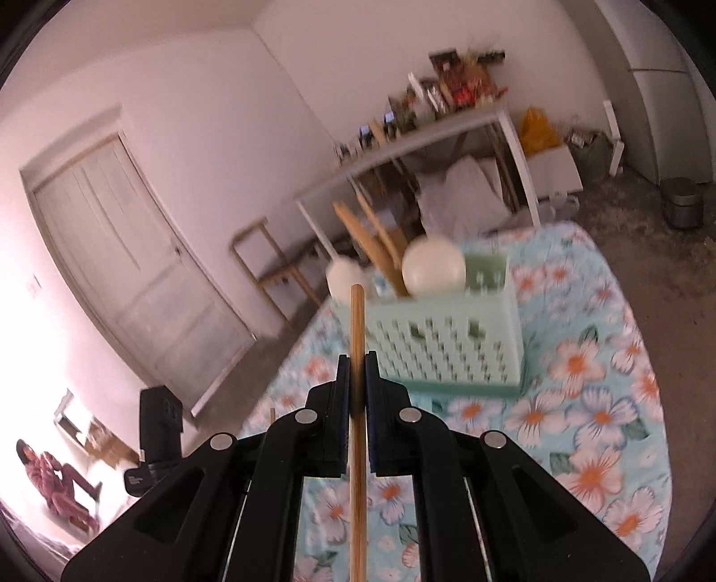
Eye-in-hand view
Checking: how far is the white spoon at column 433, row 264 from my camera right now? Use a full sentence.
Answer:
The distance between the camera and the white spoon at column 433, row 264 comes out to 226 millimetres.
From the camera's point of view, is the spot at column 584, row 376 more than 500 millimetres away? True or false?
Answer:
false
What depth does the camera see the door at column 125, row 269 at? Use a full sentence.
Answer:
Along the camera's viewing axis, the door at column 125, row 269 is 1309 millimetres out.
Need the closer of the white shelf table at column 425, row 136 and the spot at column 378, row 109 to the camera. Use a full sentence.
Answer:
Of the white shelf table at column 425, row 136 and the spot at column 378, row 109, the shallower in depth is the white shelf table at column 425, row 136.
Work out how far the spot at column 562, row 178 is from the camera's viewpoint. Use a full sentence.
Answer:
In camera coordinates, the spot at column 562, row 178 has a depth of 1195 millimetres.
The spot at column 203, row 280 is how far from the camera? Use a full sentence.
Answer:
The camera is separated from the spot at column 203, row 280 by 1718 millimetres.
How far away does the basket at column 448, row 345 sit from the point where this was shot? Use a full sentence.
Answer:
From the viewpoint of this photo, the basket at column 448, row 345 is 242 millimetres away.
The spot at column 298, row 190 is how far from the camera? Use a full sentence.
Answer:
The spot at column 298, row 190 appears at a camera distance of 2092 millimetres.
